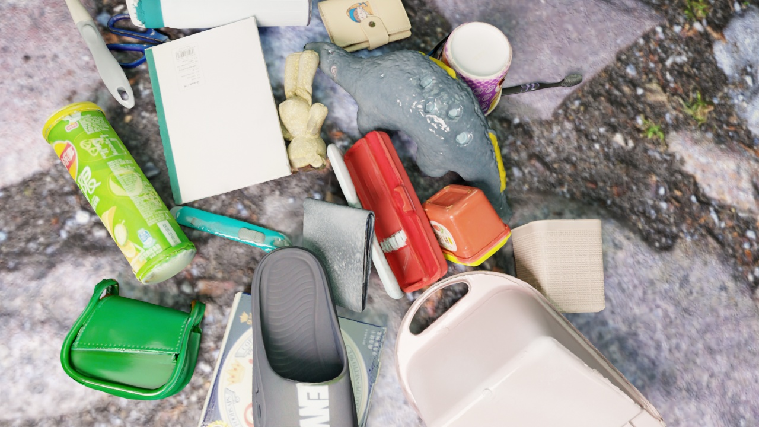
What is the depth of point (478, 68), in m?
0.668
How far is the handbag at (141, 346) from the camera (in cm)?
60.3
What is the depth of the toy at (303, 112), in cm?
68.7
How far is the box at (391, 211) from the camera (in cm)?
65.8
